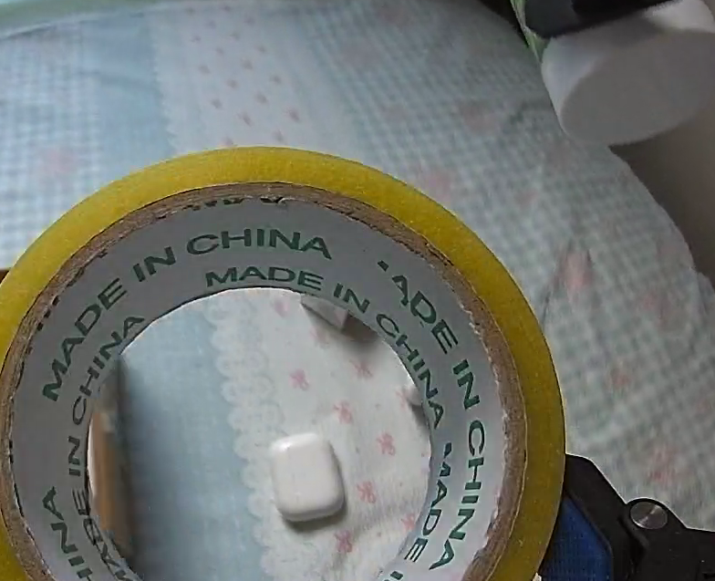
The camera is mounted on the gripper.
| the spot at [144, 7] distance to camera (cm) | 61.2 |
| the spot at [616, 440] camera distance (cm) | 41.2 |
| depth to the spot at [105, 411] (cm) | 28.9 |
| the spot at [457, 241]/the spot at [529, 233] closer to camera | spot at [457, 241] |
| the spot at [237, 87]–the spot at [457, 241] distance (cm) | 52.8 |
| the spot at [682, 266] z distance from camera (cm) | 53.5 |
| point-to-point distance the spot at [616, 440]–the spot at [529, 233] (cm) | 21.0 |
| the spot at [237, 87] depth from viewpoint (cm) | 55.9 |
